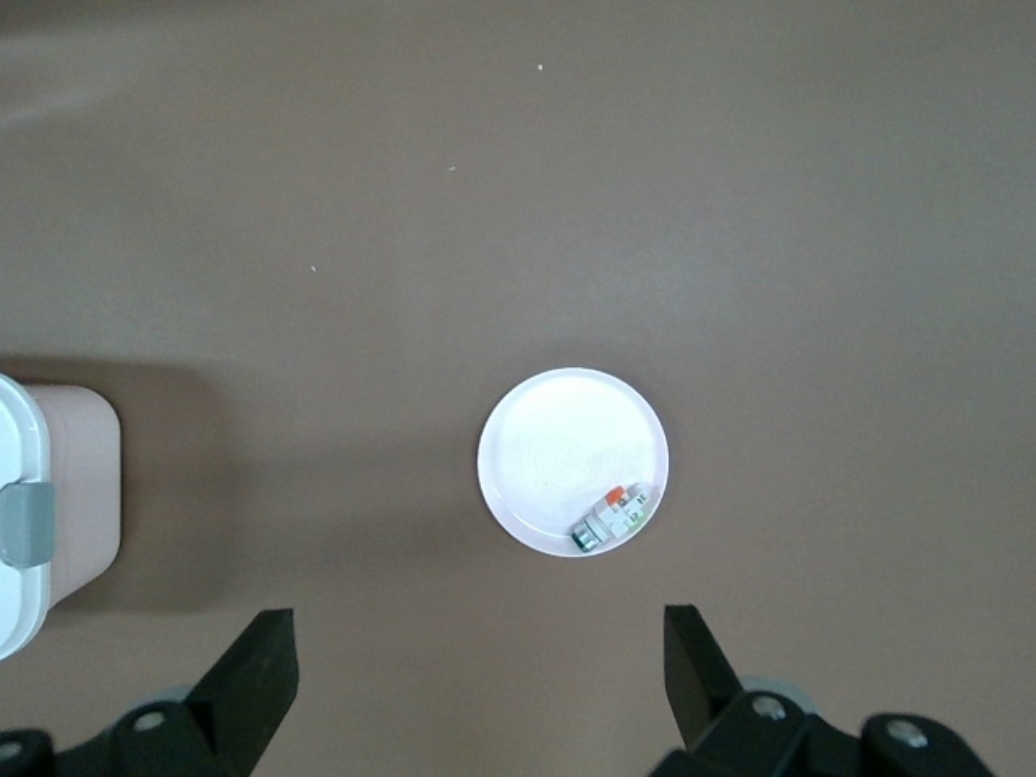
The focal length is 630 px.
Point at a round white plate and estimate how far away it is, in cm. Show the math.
Location: (573, 436)
Endpoints: (478, 462), (667, 462)
Apparent span = 667 - 478 = 189 px
Actual span ≈ 18.3 cm
Distance from the camera = focal length * actual span / apparent span = 630 * 18.3 / 189 = 61.0 cm
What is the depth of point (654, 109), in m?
0.597
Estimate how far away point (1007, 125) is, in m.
0.591
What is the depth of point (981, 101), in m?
0.590
